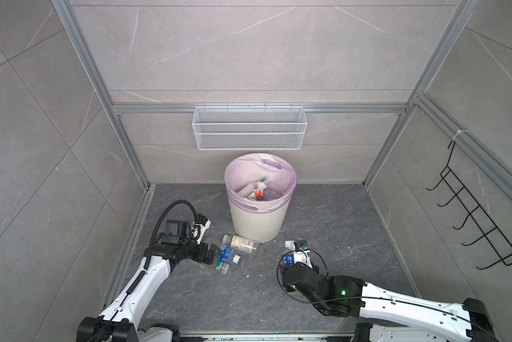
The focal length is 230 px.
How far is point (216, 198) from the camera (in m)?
1.167
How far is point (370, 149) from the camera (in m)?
1.111
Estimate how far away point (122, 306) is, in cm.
44.3
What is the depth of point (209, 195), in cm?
117.6
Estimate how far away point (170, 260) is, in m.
0.582
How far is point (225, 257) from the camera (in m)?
0.905
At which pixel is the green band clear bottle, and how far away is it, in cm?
(224, 268), 88.5 cm
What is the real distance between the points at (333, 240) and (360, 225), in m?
0.164
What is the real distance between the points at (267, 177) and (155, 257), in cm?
56.8
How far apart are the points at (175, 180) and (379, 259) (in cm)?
104.2
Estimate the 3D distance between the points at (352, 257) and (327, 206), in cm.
27.7
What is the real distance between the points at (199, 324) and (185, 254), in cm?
28.8
